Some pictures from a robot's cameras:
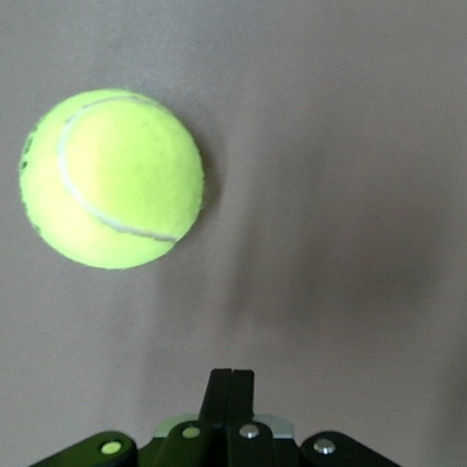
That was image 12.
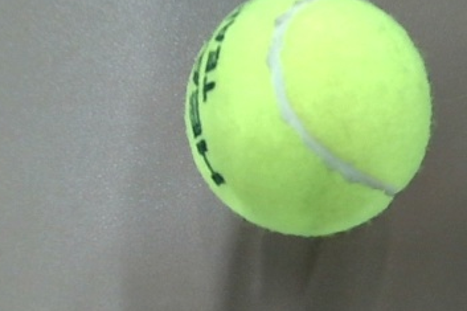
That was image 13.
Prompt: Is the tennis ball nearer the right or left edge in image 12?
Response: left

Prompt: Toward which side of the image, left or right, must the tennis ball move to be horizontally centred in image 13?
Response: left

